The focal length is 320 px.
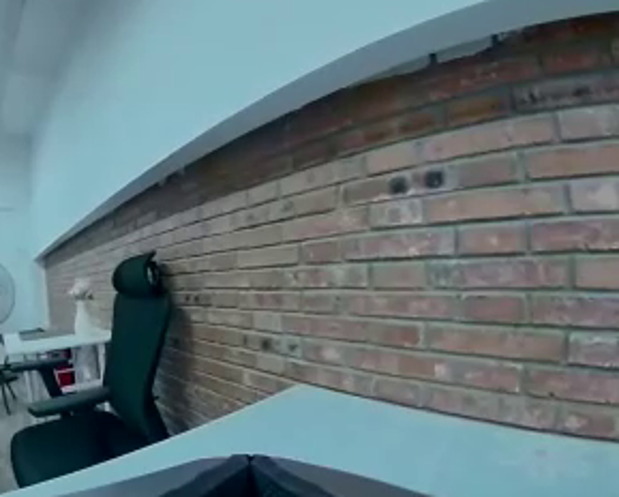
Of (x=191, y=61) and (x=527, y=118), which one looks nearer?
(x=527, y=118)

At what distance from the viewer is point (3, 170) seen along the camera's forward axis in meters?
2.890

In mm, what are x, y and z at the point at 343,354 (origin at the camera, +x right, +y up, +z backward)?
(80, -234, -700)

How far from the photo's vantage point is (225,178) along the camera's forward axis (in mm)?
970

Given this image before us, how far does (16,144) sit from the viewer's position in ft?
9.885

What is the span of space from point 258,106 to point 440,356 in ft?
2.132

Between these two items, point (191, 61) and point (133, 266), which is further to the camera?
point (133, 266)

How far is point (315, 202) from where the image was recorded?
76.5 centimetres

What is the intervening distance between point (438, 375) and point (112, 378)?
47.80 inches

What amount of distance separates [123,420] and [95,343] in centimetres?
52.7

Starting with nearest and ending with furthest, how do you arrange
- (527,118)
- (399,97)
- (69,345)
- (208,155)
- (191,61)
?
(527,118) < (399,97) < (191,61) < (208,155) < (69,345)

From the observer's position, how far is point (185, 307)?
1.107 meters

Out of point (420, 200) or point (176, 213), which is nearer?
point (420, 200)

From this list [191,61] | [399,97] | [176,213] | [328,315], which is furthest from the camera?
[176,213]

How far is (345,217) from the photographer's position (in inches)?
28.12

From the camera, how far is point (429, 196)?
60.7cm

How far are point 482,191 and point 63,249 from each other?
3125 mm

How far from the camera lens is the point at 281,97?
69.5cm

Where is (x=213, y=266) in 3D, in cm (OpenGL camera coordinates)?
(-30.6, -5.5, -100.3)

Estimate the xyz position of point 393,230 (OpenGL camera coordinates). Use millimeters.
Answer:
(165, 37, -648)

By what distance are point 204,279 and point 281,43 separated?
0.721 m

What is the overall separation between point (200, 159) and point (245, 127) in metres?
0.315

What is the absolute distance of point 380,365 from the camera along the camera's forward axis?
0.646 metres
